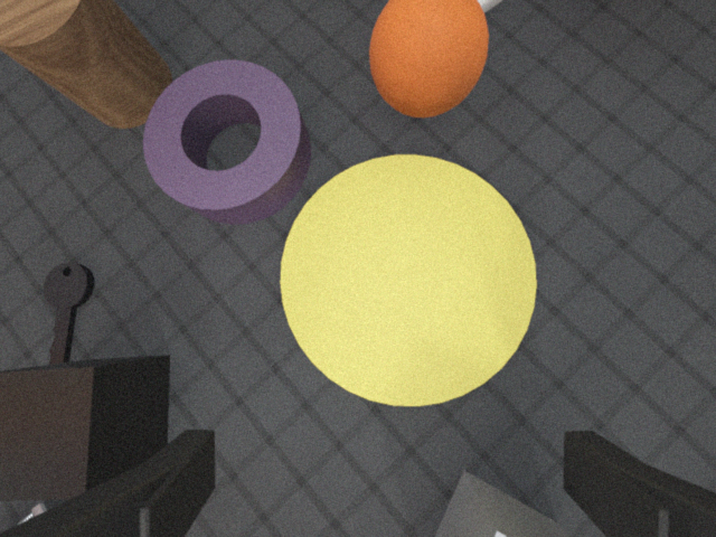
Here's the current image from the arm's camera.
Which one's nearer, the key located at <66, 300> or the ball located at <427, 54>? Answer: The ball
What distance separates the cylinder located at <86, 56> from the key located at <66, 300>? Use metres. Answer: 0.094 m
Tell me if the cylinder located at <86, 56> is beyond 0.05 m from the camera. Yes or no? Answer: Yes
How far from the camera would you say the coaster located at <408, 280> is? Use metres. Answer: 0.127 m
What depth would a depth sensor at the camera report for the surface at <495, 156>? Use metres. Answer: 0.136 m
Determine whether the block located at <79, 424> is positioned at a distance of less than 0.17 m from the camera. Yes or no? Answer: Yes
